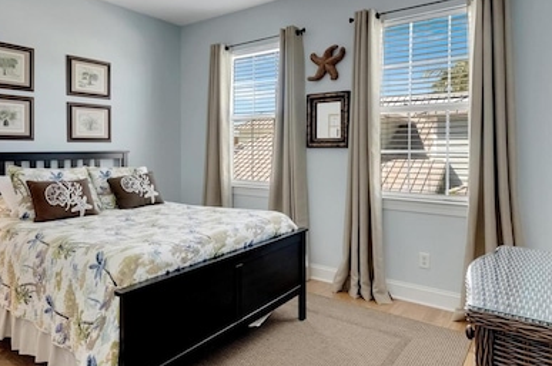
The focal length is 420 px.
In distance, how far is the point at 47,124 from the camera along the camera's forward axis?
354 cm

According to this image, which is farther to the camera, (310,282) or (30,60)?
(310,282)

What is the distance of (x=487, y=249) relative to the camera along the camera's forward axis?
128 inches

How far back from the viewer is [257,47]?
14.2 feet

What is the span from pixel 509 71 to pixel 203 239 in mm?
2387

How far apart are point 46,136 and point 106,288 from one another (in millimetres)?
2312

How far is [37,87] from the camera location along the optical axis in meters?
3.41

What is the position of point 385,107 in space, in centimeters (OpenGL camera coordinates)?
(91, 66, -373)

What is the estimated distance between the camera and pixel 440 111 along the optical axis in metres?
3.54

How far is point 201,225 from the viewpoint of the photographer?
2660mm

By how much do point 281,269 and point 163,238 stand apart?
101cm

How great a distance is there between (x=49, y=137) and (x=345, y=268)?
2.88 meters

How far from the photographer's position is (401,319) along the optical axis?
11.0 feet

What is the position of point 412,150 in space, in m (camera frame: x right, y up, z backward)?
(1.09, 0.29, -3.67)

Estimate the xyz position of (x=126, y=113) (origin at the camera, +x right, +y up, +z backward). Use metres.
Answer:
(-1.61, 0.75, -4.29)

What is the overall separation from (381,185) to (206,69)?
2329mm

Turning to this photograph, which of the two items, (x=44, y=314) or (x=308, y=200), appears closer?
(x=44, y=314)

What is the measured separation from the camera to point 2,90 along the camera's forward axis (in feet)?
10.4

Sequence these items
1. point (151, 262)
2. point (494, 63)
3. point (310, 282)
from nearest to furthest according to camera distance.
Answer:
1. point (151, 262)
2. point (494, 63)
3. point (310, 282)

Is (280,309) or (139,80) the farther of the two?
(139,80)

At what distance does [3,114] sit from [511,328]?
357 centimetres

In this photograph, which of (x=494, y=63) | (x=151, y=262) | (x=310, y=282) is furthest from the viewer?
(x=310, y=282)

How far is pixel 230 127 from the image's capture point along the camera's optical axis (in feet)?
15.0
